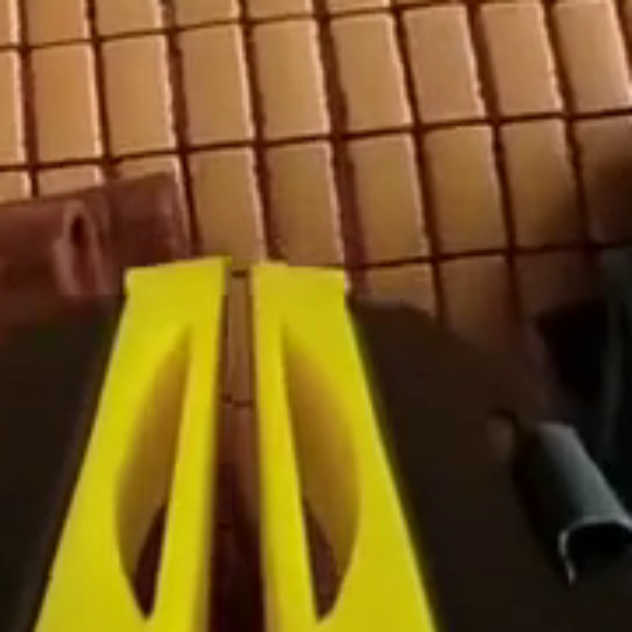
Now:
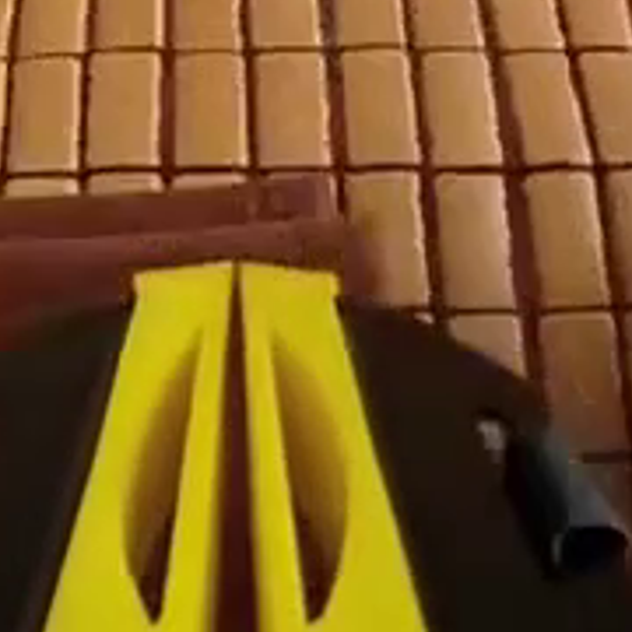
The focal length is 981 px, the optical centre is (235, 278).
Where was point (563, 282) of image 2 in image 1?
[391, 243]
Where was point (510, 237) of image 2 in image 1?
[341, 205]
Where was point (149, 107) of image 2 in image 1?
[12, 105]
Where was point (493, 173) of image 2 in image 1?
[329, 142]
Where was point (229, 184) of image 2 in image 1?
[90, 179]
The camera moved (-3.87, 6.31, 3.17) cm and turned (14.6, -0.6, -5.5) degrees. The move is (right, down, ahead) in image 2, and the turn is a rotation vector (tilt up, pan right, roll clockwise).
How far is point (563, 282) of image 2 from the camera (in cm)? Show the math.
Match in image 1: (391, 243)
Lens distortion: too large to triangulate
Depth by eye: about 24.2 cm
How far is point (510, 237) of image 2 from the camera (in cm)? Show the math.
Match in image 1: (341, 205)
Lens distortion: too large to triangulate
Depth by eye: about 24.8 cm
